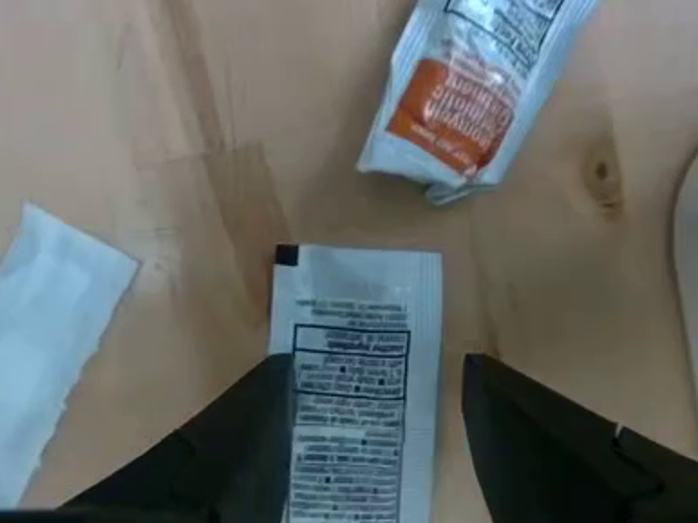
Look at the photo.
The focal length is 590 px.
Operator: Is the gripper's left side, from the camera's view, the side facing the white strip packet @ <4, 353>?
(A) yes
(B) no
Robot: (A) yes
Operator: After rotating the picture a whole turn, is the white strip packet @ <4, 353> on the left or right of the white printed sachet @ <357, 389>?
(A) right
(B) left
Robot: (B) left
